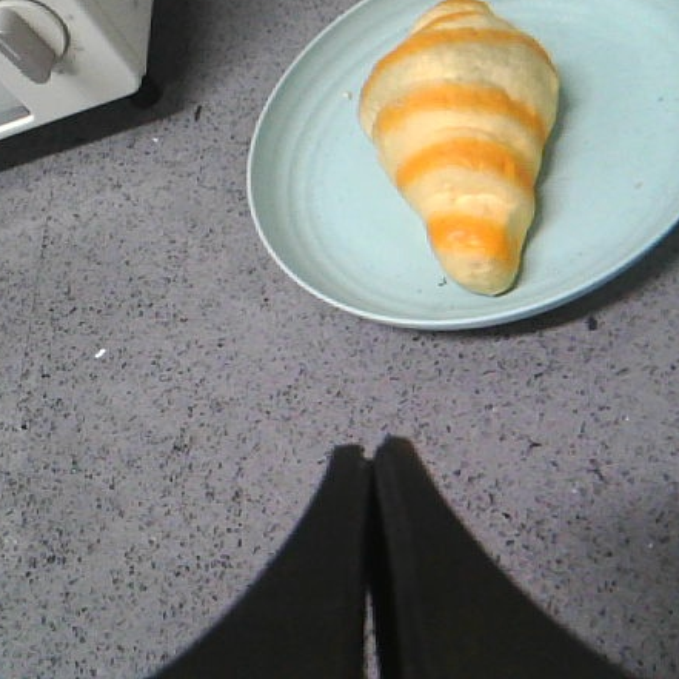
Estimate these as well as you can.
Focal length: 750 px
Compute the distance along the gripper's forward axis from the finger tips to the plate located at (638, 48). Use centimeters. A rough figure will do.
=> 24 centimeters.
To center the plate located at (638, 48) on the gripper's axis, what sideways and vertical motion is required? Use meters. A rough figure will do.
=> Right: 0.11 meters and up: 0.05 meters.
